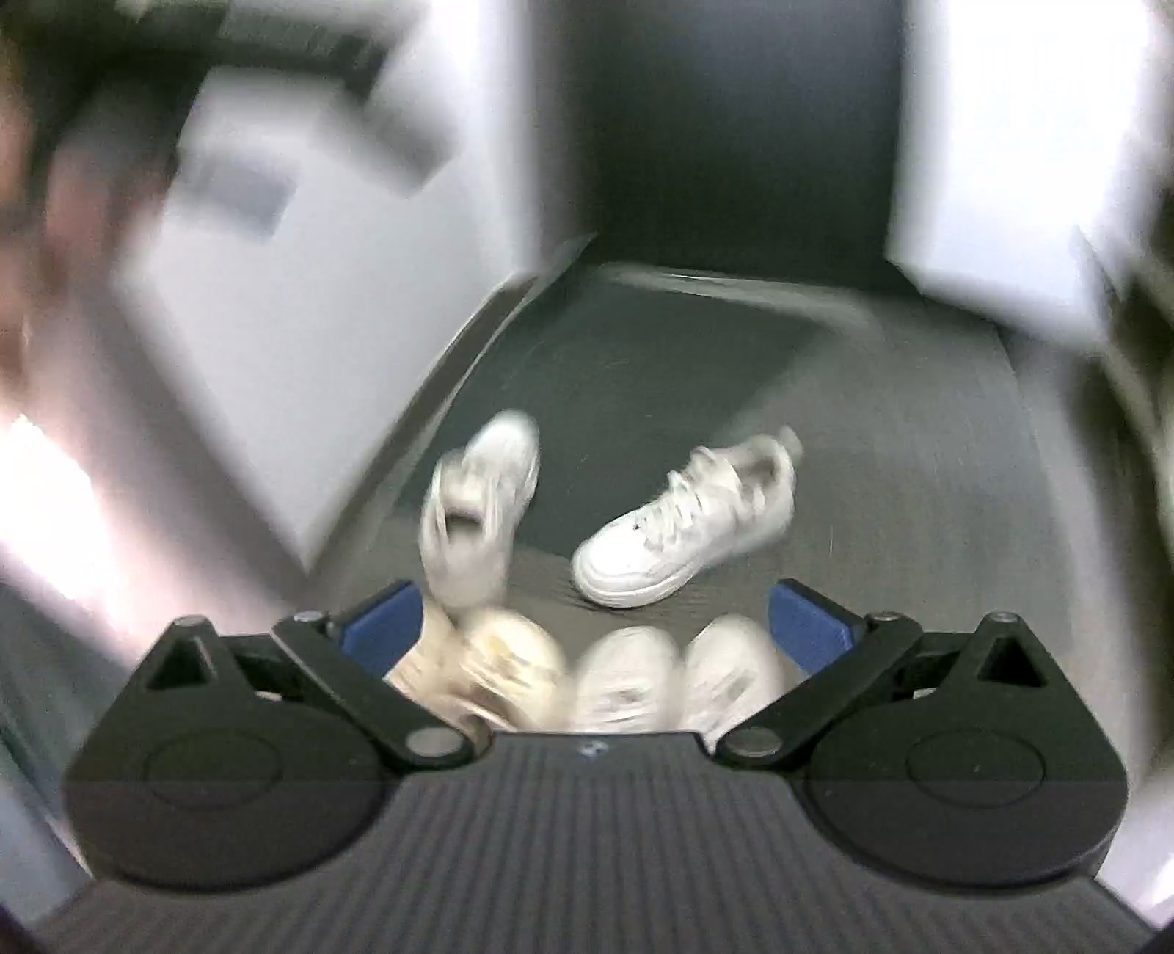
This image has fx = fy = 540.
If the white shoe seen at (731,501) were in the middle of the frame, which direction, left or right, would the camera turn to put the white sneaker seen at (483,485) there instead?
left

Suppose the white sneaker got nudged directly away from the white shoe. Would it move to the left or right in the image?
left

